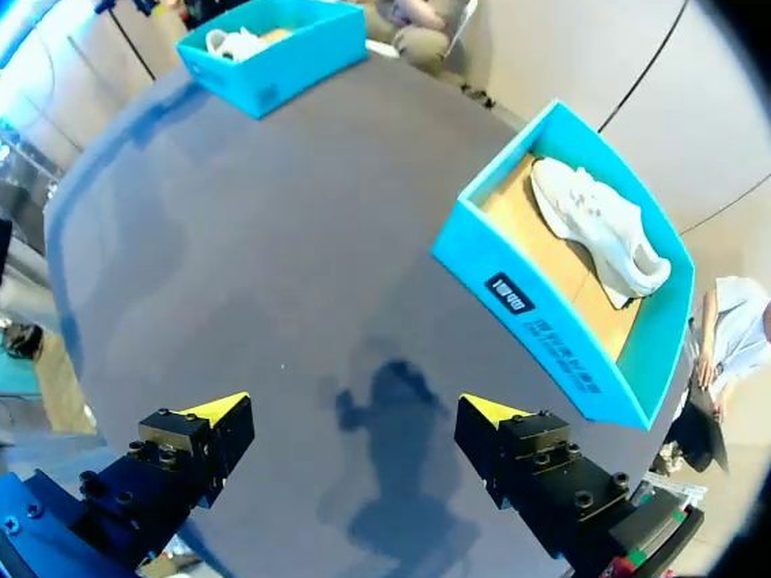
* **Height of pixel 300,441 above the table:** 0 cm.
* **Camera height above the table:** 36 cm.
